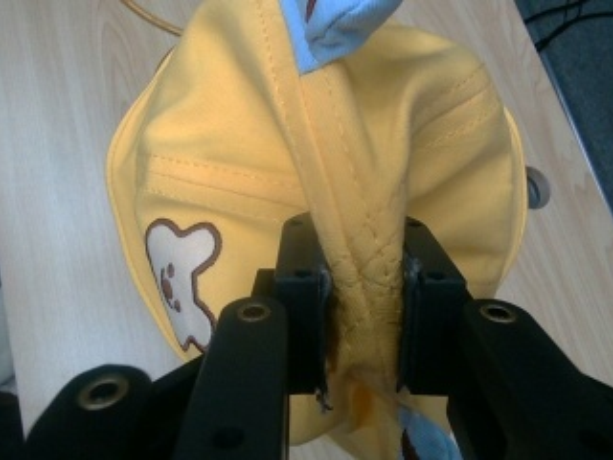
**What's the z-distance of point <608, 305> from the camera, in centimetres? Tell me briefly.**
Point <608, 305> lies at roughly 43.4 centimetres from the camera.

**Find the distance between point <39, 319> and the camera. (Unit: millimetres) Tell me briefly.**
In camera coordinates, point <39, 319> has a depth of 342 millimetres.

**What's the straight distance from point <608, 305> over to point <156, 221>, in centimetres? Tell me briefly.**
Between point <608, 305> and point <156, 221>, the distance is 48.0 centimetres.

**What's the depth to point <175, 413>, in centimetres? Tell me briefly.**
The camera sees point <175, 413> at a depth of 6.5 centimetres.

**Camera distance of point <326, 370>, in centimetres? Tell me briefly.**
From the viewpoint of this photo, point <326, 370> is 8.8 centimetres away.

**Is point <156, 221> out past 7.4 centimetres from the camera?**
Yes.

